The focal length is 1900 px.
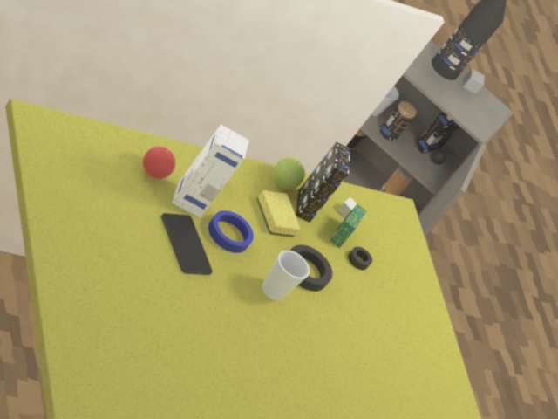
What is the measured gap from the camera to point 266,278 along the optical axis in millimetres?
4078

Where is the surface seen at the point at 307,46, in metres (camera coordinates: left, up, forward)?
(-0.069, 0.396, 4.630)

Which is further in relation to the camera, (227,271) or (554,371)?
(554,371)

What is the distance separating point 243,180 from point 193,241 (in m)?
0.293

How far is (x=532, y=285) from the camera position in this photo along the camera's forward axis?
613.2 cm

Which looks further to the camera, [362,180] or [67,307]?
[362,180]

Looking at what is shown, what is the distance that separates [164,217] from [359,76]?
2.912 ft

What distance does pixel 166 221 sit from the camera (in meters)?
4.060

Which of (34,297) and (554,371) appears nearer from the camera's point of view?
(34,297)

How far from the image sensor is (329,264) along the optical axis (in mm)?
4224

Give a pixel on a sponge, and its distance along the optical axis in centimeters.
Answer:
(278,214), 423.5 centimeters

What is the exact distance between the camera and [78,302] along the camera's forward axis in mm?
3774

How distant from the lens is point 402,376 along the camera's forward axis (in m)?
4.139

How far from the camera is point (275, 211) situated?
13.898 ft

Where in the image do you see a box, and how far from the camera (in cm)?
(348,225), 428.0 cm

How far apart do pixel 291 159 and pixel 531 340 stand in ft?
6.072

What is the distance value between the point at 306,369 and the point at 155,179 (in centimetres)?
54.0

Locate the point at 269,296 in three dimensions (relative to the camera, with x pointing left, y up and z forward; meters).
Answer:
(0.020, -0.186, 4.078)

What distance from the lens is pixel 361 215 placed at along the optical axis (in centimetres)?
432.2
